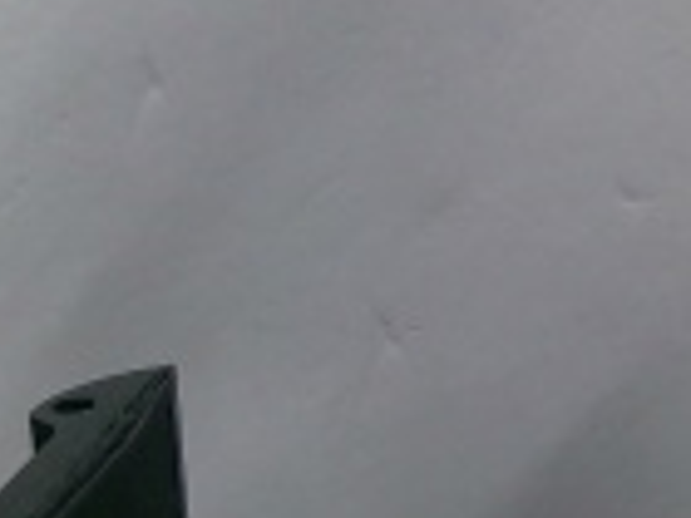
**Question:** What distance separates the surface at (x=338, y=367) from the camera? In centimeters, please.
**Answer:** 14.6 centimeters.

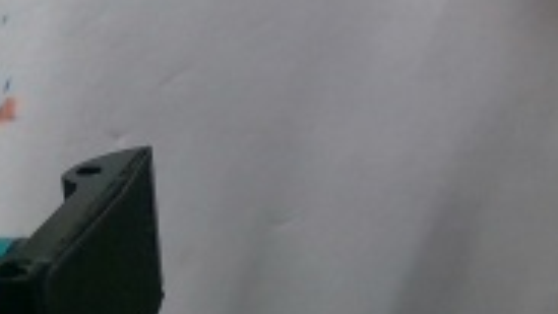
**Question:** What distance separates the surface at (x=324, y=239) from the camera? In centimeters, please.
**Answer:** 15.7 centimeters.

